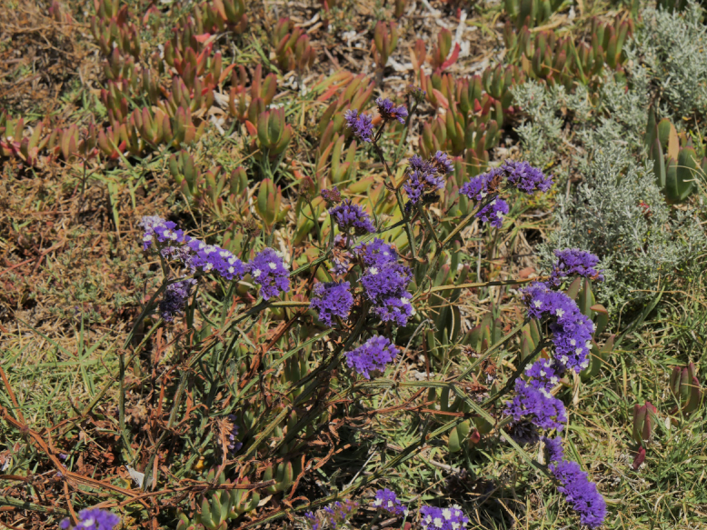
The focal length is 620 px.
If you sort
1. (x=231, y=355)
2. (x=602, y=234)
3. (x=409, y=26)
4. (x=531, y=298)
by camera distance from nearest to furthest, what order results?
1. (x=531, y=298)
2. (x=231, y=355)
3. (x=602, y=234)
4. (x=409, y=26)

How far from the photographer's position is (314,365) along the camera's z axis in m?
3.13

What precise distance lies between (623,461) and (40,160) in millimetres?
3790

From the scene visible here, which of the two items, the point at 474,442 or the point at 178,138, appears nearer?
the point at 474,442

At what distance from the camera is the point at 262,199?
360 cm

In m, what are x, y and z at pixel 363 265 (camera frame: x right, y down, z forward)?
(0.03, 0.00, 2.28)

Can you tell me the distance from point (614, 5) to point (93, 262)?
4.43m

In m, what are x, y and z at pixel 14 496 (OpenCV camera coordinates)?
(-1.39, 0.95, 2.58)

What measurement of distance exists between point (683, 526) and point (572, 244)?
1545 mm

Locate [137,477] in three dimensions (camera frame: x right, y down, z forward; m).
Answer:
(-0.87, 0.86, 2.52)

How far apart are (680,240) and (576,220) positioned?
1.85ft

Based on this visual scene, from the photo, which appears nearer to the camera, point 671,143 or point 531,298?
point 531,298

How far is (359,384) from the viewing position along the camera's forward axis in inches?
87.7

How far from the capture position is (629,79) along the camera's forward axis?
4.49 metres

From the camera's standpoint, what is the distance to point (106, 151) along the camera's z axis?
395 cm

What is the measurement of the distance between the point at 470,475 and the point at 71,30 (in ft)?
13.4

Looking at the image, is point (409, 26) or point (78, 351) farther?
point (409, 26)

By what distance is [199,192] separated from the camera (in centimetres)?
368

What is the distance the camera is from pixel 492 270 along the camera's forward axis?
12.0ft

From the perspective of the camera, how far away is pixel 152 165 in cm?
393

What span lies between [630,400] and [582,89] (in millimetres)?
2102

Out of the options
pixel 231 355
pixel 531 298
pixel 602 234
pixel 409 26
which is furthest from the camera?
pixel 409 26

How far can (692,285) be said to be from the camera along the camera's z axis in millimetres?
3376
